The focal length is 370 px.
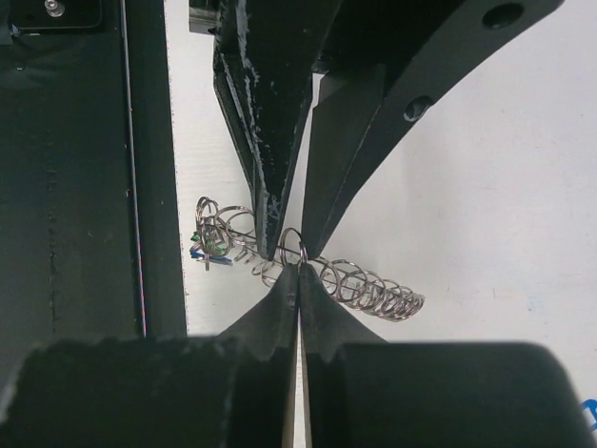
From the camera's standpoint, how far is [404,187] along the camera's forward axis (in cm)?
33.0

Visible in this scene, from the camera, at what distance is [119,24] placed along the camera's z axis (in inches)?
12.53

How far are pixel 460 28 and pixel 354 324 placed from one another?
7.3cm

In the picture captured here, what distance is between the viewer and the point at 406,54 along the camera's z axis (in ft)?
0.317

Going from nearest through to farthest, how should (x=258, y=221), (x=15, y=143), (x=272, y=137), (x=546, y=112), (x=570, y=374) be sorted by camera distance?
(x=272, y=137) < (x=258, y=221) < (x=15, y=143) < (x=570, y=374) < (x=546, y=112)

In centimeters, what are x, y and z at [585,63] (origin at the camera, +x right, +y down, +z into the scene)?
(28.3, -15.8, 36.3)

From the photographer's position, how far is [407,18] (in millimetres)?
97

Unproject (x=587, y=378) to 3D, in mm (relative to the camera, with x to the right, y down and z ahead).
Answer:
(259, 139, 326)

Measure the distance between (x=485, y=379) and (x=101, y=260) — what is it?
0.314 metres

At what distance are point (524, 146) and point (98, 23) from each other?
0.394 meters

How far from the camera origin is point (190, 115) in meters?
0.318

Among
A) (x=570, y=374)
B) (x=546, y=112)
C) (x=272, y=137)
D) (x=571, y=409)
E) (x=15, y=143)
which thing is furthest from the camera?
(x=546, y=112)

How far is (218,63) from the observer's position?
0.146 m

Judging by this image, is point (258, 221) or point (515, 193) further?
point (515, 193)

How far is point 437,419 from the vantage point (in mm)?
29

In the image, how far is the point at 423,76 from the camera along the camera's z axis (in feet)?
0.327

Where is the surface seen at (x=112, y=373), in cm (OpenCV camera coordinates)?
(-1.6, 1.3, 3.2)

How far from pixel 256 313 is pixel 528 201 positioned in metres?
0.335

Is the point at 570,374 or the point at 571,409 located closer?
the point at 571,409

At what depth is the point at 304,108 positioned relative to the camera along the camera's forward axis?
104 millimetres

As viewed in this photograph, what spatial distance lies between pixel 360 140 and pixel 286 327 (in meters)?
0.065

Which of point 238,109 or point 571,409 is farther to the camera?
point 238,109

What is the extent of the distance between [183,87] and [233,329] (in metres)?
0.287
